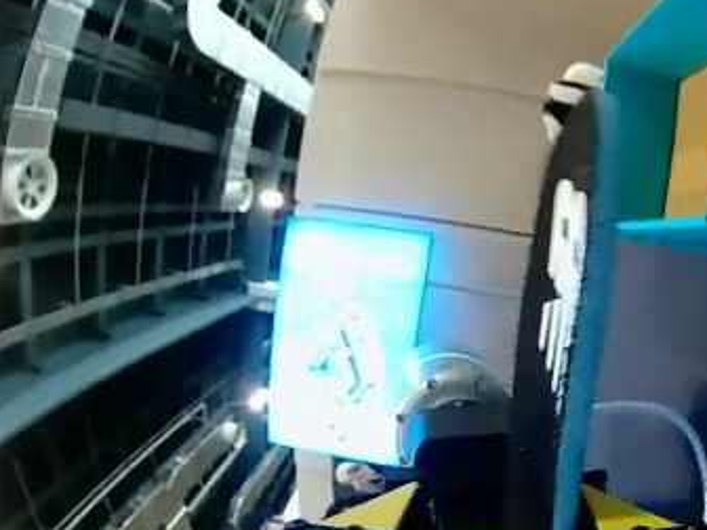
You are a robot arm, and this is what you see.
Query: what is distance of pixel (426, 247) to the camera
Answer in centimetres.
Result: 186.8 cm, roughly.
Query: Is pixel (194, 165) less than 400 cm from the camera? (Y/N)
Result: N
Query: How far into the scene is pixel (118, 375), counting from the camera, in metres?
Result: 4.984 m.
